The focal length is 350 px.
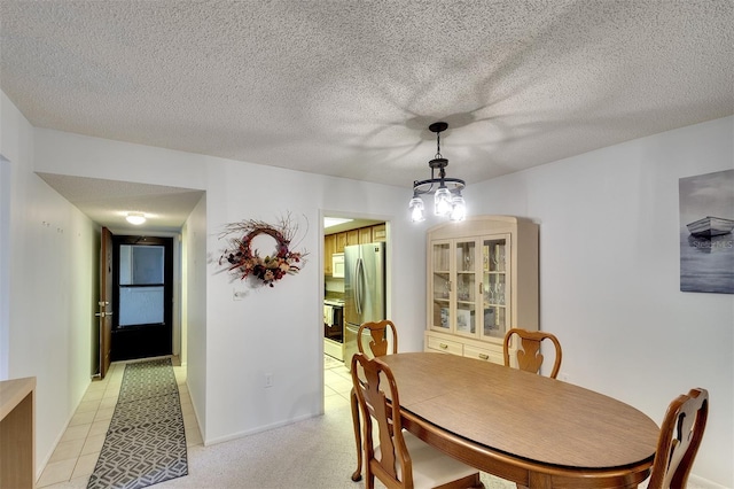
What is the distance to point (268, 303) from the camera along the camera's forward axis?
320 cm

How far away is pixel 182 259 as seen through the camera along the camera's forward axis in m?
5.42

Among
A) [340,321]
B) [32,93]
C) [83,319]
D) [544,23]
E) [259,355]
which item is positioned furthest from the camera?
[340,321]

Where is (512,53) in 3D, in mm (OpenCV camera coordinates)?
(640, -842, 1547)

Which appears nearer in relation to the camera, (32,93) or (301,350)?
(32,93)

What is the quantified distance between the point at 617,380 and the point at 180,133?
3.69 meters

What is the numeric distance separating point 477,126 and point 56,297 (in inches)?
142

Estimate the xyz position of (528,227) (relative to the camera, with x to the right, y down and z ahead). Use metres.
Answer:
(1.44, -0.15, 3.14)

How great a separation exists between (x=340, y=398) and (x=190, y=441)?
1.48 meters

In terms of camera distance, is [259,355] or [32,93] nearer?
[32,93]

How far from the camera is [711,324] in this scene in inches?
87.7

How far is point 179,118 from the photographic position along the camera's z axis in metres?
2.23

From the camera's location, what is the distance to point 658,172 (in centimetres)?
249

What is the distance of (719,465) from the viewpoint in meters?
2.19

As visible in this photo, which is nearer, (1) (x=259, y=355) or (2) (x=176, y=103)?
(2) (x=176, y=103)

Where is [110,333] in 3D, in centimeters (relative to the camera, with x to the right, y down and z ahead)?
(-382, 132, 523)

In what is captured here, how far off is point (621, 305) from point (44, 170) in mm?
4242

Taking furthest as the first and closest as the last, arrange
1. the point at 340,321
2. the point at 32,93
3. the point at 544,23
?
the point at 340,321 > the point at 32,93 > the point at 544,23

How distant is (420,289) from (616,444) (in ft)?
9.37

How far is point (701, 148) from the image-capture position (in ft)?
7.55

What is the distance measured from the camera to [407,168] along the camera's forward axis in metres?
3.31

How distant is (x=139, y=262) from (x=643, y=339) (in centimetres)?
666

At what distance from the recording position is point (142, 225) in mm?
5168
